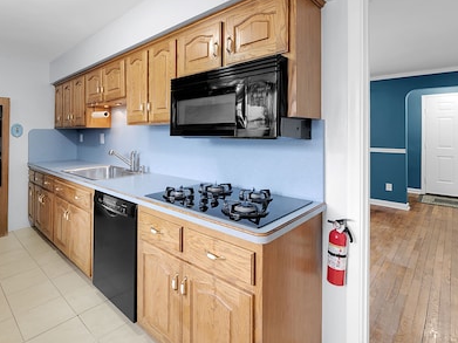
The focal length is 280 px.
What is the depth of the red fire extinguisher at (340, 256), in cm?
154.8
